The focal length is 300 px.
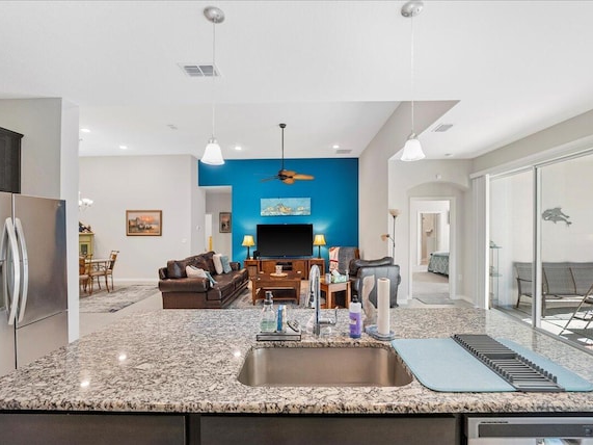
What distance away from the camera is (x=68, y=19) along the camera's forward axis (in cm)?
183

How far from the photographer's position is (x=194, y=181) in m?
7.92

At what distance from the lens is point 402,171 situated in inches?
222

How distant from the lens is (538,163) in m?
3.99

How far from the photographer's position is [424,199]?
5.94 m

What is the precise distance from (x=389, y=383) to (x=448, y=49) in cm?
219

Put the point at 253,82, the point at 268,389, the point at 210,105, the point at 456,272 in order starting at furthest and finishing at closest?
the point at 456,272 → the point at 210,105 → the point at 253,82 → the point at 268,389

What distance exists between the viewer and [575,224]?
357cm

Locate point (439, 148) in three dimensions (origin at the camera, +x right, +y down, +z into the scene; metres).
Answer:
(2.24, -1.16, 4.74)

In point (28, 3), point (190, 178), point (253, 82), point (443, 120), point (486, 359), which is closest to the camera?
point (486, 359)

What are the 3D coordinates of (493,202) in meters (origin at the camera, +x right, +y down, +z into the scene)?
(3.34, -0.34, 5.12)

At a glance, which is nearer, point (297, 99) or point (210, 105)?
point (297, 99)

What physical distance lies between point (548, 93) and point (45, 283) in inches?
191

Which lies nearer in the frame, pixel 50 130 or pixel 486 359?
pixel 486 359

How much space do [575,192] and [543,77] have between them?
1845 mm

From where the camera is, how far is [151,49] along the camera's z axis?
2148 mm

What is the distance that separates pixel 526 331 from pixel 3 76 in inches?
167

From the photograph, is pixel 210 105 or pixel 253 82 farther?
pixel 210 105

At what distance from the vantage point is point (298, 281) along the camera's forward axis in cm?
534

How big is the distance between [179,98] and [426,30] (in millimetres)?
2255

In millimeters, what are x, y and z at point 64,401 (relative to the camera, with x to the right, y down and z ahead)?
(-729, 563, 944)

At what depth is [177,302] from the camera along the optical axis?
15.7 feet

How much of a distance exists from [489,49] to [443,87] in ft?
1.89
